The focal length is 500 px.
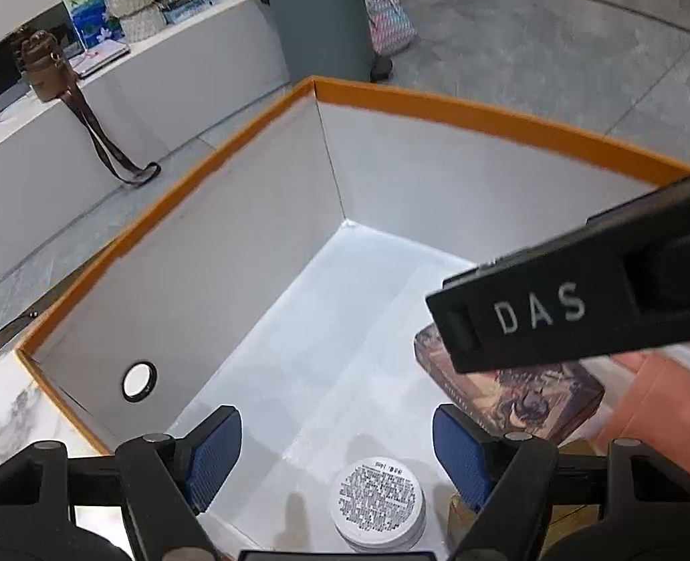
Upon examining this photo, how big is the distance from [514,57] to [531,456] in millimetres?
1439

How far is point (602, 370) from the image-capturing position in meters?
0.221

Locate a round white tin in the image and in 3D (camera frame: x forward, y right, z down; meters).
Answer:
(380,504), at (0.183, 0.014, 0.088)

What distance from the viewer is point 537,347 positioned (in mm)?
84

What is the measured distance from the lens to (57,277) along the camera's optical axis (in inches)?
39.57

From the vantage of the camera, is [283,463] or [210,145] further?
[210,145]

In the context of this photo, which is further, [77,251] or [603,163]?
[77,251]

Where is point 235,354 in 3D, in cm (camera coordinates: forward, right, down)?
(28.2, -6.4, 4.3)

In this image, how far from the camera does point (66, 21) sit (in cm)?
106.2

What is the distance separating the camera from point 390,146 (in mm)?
267

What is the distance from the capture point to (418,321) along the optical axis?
278mm

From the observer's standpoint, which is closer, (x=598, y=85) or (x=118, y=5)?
(x=118, y=5)

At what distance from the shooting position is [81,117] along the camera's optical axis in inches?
39.66

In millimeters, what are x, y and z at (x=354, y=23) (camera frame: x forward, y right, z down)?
(1134, 26, -645)

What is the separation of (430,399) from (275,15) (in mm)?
1162

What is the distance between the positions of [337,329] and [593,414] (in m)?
0.147

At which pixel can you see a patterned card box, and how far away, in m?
[535,392], 0.212 m

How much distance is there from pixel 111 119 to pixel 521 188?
111.7 centimetres

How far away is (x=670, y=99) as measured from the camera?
1052 millimetres
